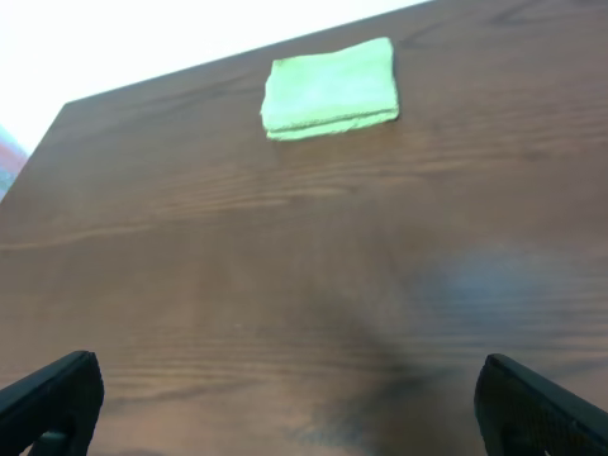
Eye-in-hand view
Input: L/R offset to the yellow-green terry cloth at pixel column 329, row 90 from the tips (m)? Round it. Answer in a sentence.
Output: To be in line with the yellow-green terry cloth, the fingertips should slide 0.05 m right.
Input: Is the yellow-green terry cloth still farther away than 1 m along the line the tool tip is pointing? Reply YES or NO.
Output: NO
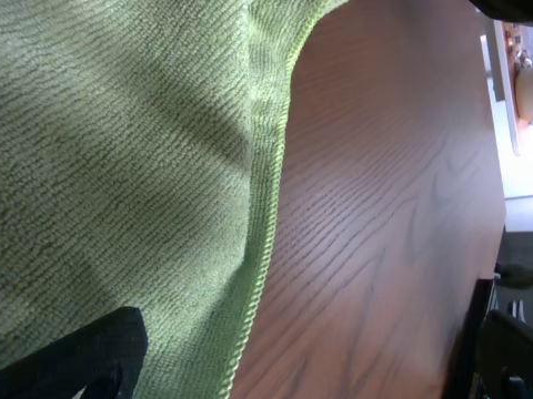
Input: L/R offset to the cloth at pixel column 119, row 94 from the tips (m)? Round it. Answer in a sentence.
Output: To be in line with the cloth, the fingertips should slide 0.06 m left.
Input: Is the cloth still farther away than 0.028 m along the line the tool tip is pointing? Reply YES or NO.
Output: YES
